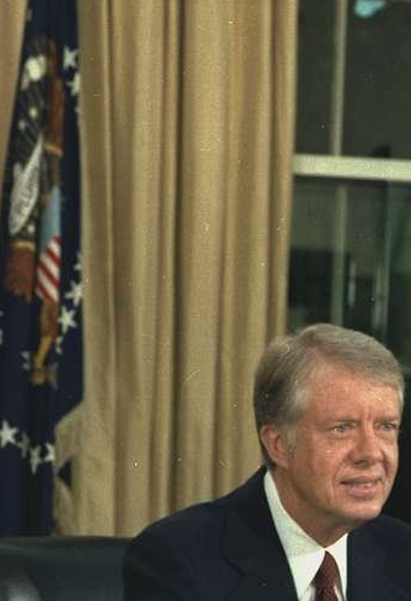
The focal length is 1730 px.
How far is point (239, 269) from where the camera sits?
5120 mm

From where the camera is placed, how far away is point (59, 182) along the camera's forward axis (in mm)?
4899

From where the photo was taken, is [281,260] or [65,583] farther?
[281,260]

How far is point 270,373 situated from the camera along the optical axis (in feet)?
9.57

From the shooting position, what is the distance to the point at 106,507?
4.97 m

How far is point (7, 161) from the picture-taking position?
16.0 feet

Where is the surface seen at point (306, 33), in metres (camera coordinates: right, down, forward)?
(0.32, -0.85, 5.50)

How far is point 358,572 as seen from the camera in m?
2.87

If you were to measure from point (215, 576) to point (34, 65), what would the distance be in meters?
2.42

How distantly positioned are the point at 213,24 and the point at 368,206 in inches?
33.3

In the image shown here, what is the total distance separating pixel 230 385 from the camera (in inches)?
201

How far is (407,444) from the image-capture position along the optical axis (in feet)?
18.4

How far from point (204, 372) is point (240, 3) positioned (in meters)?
1.10

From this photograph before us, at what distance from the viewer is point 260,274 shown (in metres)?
5.11

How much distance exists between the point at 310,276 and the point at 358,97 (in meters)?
0.61

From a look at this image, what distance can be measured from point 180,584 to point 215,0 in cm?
272

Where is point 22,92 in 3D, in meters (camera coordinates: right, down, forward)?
(-0.51, -0.58, 4.85)

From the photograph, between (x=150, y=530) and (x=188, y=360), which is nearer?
(x=150, y=530)

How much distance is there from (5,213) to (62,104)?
35 centimetres

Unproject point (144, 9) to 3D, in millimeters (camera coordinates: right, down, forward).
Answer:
(-179, -846, 5027)

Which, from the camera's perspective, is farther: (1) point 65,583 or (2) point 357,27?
(2) point 357,27
